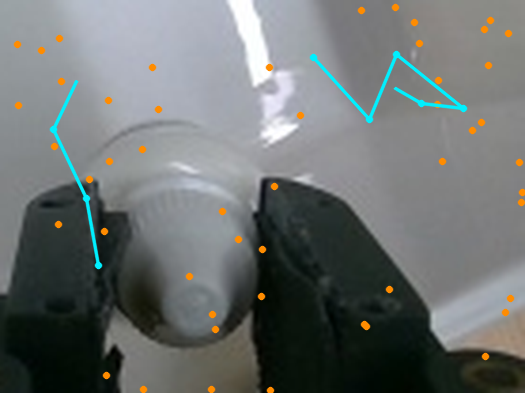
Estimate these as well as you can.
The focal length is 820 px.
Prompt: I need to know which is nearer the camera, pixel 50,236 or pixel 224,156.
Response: Pixel 50,236.

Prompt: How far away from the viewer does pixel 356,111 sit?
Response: Approx. 236 millimetres.

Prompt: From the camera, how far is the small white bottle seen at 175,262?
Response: Approx. 95 millimetres.

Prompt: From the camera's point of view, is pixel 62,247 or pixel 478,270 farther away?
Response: Pixel 478,270.

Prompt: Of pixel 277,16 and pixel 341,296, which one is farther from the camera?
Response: Pixel 277,16.

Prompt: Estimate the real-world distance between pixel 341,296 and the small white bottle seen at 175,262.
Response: Approx. 22 millimetres.

